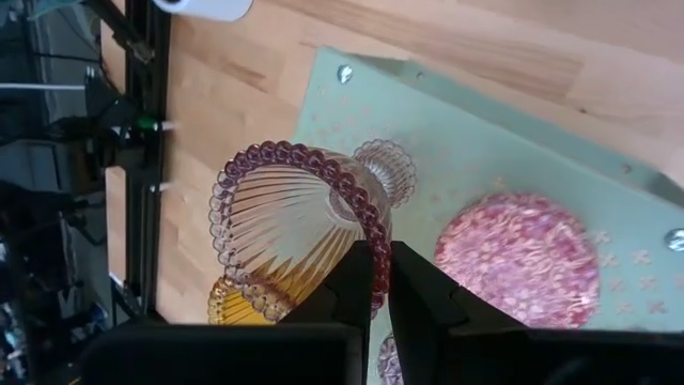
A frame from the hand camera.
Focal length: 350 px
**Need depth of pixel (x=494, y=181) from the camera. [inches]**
~6.8 in

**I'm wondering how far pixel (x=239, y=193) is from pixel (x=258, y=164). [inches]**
~0.6 in

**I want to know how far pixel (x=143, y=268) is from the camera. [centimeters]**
~66.9 cm

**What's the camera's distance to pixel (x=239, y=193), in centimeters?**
~12.5 cm

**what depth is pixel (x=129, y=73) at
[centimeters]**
~52.0 cm

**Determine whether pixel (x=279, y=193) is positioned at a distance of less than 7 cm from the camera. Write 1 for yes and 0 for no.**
0

